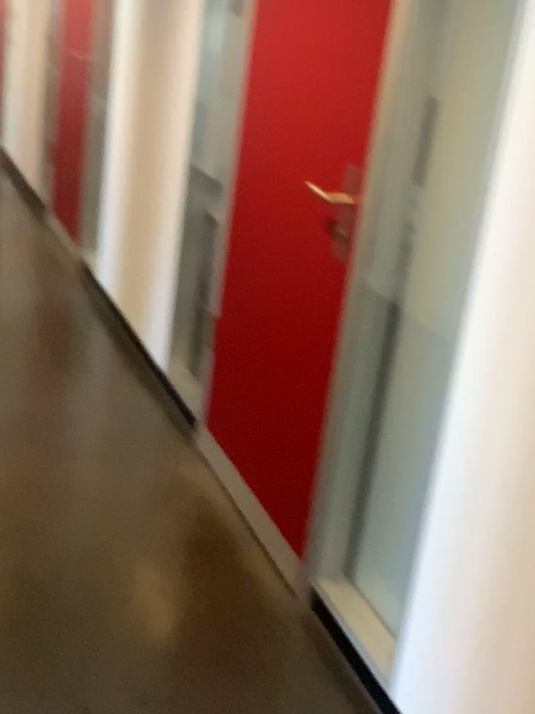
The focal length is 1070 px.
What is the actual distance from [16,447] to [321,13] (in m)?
1.73

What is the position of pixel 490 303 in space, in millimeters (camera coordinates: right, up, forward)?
(404, 97, 1918)

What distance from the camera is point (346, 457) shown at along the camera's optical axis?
2692 millimetres

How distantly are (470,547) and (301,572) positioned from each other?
0.98m

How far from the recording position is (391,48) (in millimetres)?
2394

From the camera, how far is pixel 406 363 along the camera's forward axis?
8.24 ft

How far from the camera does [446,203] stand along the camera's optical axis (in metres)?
2.34

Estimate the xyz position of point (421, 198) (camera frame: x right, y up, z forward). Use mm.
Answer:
(356, 368, 2465)

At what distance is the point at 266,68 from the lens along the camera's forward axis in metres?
2.82

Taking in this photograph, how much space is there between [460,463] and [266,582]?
3.25 ft

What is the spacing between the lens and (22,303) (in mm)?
4877

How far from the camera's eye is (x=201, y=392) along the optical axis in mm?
3349

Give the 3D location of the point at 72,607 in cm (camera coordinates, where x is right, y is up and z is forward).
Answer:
(-48, -62, 265)

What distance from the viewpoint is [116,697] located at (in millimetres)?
2354

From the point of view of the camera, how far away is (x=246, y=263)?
2.91m
